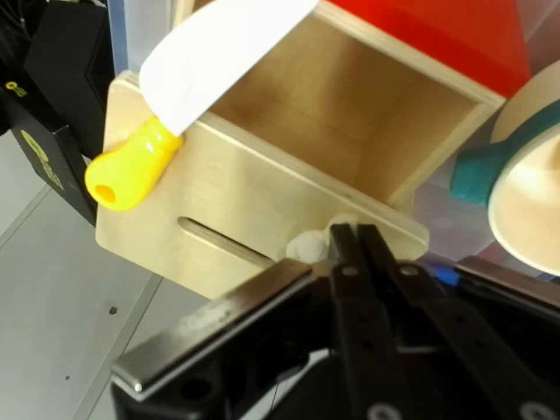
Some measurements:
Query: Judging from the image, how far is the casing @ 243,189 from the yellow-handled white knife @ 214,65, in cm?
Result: 6
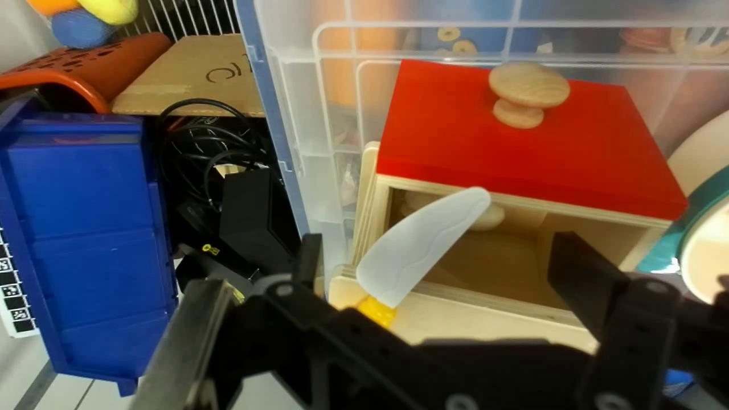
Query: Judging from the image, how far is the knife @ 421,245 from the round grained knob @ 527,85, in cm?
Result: 8
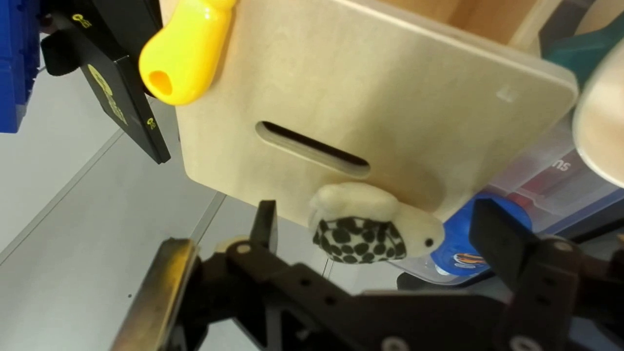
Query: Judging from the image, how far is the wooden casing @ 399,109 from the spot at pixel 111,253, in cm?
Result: 121
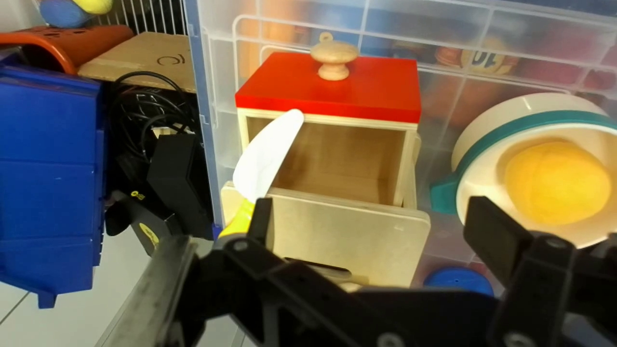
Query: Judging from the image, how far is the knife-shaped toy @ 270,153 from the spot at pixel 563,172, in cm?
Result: 21
